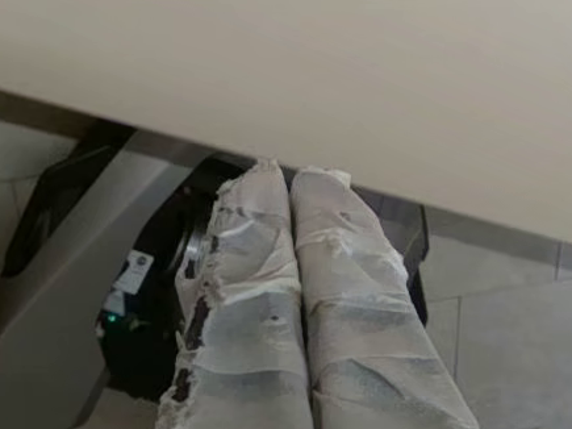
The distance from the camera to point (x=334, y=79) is 32.6 cm.
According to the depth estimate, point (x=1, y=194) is 125.3 cm from the camera.
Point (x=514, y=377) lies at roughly 161.9 cm from the camera.
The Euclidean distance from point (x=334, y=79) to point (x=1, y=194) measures 102.8 cm.
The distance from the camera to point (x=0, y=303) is 111.9 cm.
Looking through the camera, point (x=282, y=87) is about 32.2 cm away.
